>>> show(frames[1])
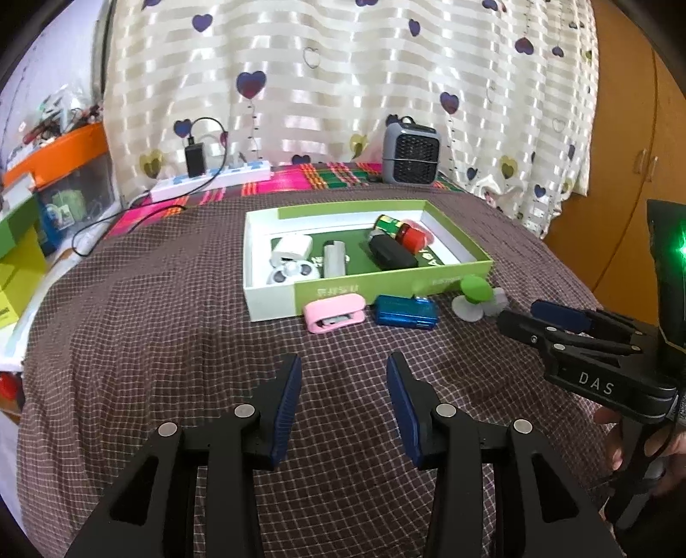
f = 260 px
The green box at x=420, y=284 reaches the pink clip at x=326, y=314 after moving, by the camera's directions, 8.2 cm left, 2.4 cm down and 3.2 cm back.
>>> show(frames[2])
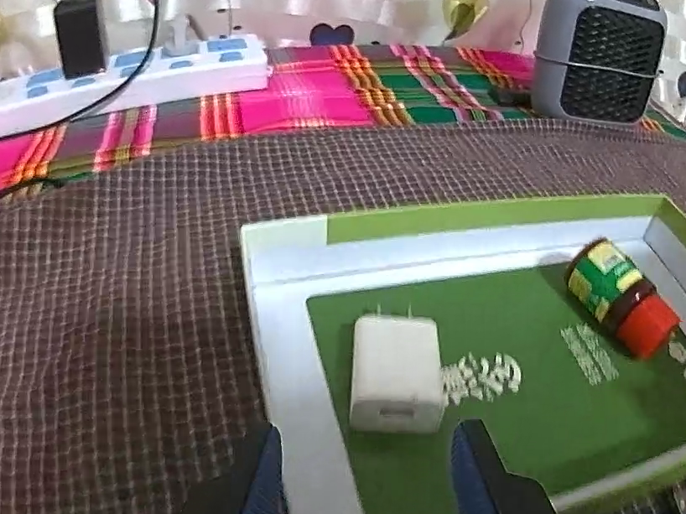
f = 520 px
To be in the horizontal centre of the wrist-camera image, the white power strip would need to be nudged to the right.
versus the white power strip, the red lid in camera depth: closer
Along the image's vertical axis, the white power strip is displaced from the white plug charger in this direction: up.
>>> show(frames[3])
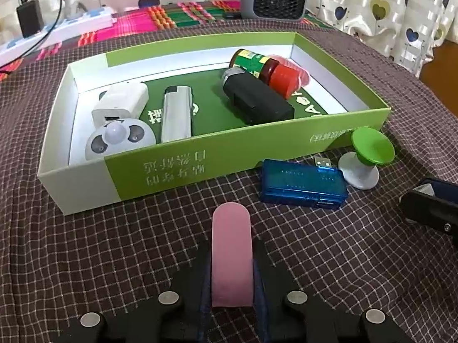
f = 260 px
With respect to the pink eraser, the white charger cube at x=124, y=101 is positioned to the left in the frame.
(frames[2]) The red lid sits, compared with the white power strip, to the right in the photo.
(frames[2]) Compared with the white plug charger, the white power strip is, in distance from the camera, farther.
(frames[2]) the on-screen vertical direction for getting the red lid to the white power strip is up
